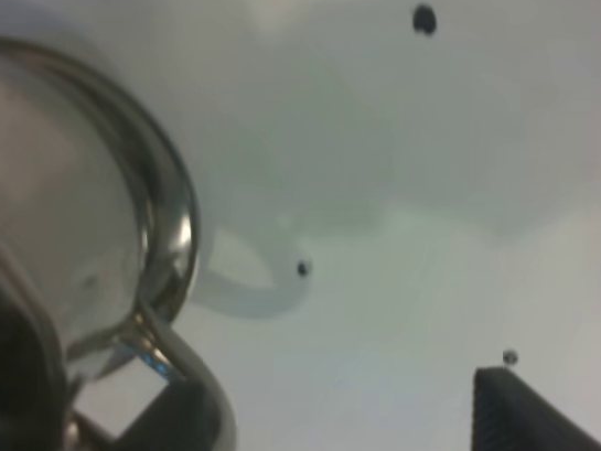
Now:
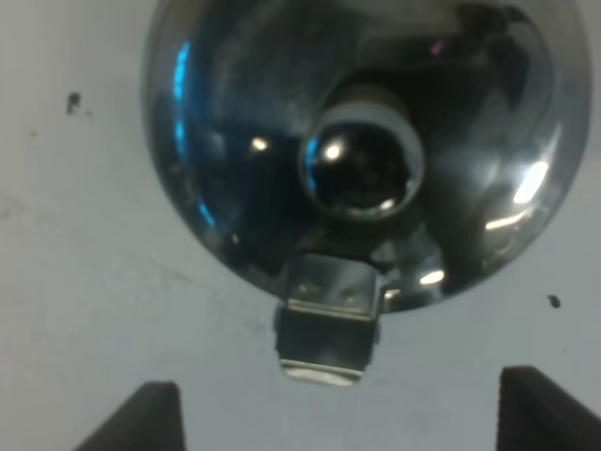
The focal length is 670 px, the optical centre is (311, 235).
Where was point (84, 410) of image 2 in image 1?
out of view
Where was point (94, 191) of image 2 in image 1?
out of view
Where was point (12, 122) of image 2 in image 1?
out of view
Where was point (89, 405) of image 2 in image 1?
out of view
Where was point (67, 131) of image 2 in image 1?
out of view
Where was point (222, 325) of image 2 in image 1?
out of view
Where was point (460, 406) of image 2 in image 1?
out of view
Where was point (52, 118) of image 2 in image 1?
out of view
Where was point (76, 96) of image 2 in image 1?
out of view
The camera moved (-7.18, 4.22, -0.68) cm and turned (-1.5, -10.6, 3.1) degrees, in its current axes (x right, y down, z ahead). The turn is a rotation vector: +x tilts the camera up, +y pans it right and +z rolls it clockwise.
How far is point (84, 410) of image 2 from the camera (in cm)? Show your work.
Match in image 1: out of view, so can't triangulate
Estimated depth: about 24.1 cm
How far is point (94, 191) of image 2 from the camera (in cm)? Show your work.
Match in image 1: out of view, so can't triangulate
Estimated depth: about 21.5 cm
